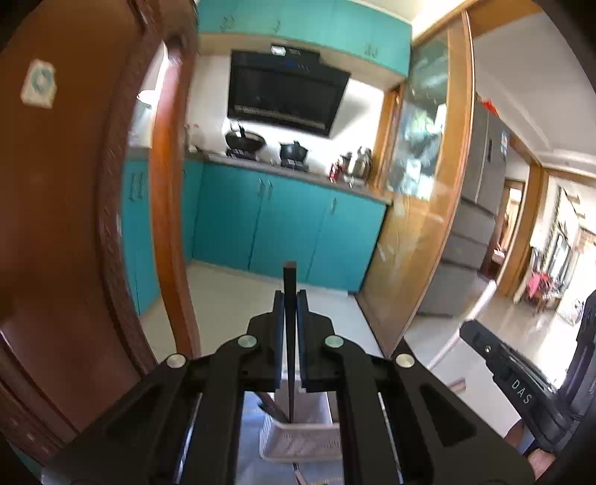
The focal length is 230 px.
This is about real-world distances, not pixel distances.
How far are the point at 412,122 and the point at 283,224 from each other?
46.79 inches

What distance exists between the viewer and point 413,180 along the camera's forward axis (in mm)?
1240

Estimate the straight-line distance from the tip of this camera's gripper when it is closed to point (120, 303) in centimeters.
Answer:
12.7

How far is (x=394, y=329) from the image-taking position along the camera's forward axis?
1.103 metres

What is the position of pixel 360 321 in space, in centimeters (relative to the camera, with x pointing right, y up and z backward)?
(47.5, -53.7, -140.4)

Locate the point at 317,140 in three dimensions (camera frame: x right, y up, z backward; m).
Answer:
(0.242, 0.862, -1.821)

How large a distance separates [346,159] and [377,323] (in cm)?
127.9

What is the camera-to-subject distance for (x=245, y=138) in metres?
1.441

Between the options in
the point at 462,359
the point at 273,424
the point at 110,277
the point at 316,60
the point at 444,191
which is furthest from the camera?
the point at 316,60

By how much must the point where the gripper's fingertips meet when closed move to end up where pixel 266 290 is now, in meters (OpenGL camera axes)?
(-0.150, -0.300, -1.382)

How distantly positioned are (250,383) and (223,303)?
128.4 cm

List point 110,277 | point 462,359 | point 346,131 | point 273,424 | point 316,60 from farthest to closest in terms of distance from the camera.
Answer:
point 346,131 → point 316,60 → point 462,359 → point 273,424 → point 110,277

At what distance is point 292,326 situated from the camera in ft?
0.389

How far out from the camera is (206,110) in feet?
5.481

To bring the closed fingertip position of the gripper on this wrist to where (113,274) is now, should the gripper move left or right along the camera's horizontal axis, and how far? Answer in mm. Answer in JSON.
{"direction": "left", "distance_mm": 125}

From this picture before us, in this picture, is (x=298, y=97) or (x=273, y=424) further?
(x=298, y=97)

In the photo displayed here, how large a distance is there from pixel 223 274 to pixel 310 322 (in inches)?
61.32

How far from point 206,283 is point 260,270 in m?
0.399

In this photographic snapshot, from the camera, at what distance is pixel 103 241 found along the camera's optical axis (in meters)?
0.117

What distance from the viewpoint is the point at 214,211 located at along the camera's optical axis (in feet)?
4.805

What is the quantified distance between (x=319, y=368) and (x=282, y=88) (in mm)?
1844

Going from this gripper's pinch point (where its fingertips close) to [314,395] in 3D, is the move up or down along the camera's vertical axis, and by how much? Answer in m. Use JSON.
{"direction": "down", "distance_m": 0.167}

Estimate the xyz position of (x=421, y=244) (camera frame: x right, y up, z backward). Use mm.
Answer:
(696, -19, -1062)

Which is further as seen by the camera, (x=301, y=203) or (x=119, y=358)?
(x=301, y=203)

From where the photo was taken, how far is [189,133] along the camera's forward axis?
169.6cm

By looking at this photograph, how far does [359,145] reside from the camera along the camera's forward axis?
185.3 cm

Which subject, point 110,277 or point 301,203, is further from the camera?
point 301,203
